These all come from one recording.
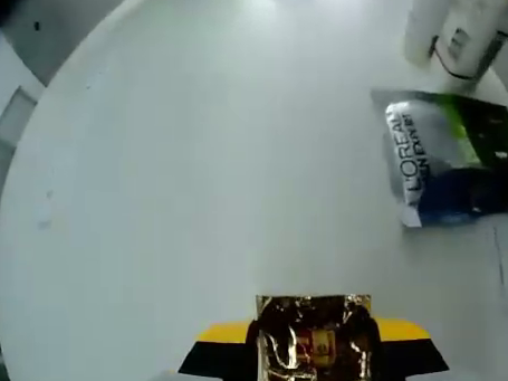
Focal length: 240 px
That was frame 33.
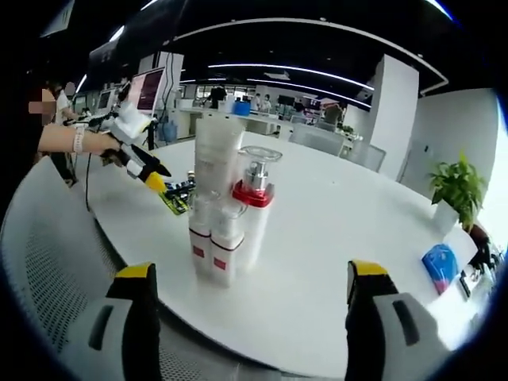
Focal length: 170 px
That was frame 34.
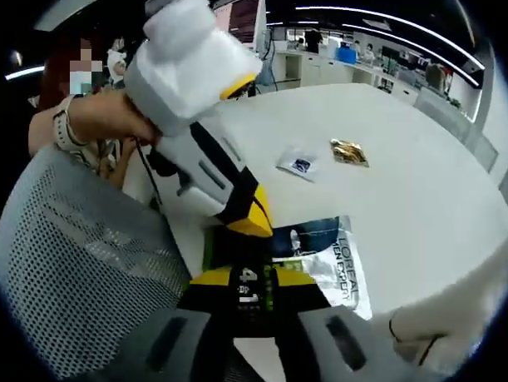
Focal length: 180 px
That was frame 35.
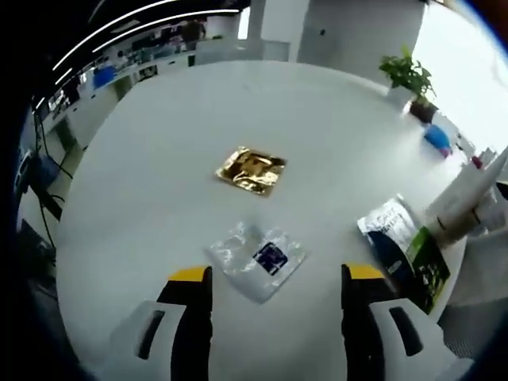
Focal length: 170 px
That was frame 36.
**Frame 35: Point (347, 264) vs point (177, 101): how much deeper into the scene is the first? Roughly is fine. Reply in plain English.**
Close to 7 cm.

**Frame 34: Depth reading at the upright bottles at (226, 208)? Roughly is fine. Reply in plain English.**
About 15 cm from the camera.

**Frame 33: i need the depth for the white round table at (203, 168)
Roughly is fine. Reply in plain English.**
I'd estimate 17 cm.

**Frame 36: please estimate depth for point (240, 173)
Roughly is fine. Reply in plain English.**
It's roughly 18 cm from the lens.

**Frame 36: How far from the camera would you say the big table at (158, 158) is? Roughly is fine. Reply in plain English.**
Looks like 19 cm.

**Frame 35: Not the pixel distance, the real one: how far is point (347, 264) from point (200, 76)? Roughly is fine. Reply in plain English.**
Around 19 cm.

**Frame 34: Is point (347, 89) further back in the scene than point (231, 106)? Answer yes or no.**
Yes.

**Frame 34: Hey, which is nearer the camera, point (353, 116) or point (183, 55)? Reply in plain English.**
That would be point (183, 55).

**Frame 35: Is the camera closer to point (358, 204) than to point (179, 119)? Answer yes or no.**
No.

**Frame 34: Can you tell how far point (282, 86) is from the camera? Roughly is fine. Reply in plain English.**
Roughly 480 cm from the viewpoint.

